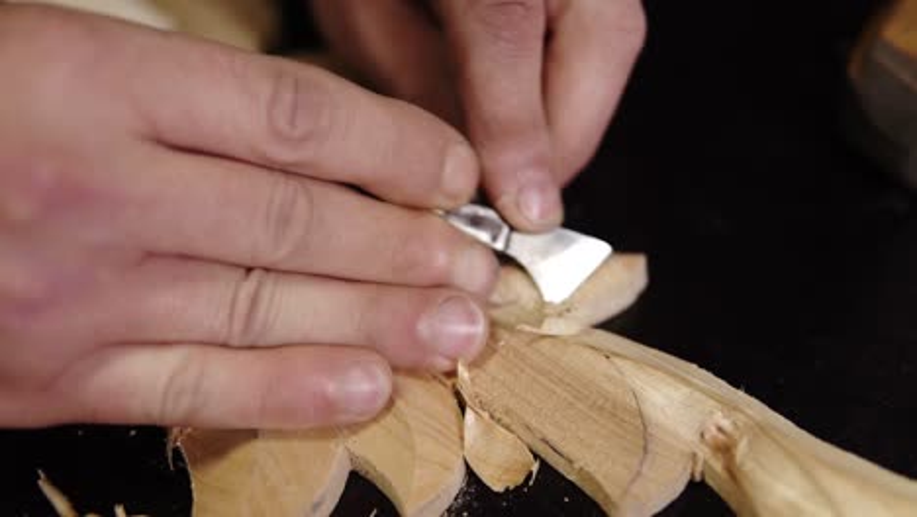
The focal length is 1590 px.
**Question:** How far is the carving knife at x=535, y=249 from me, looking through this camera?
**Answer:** 35.4 centimeters.

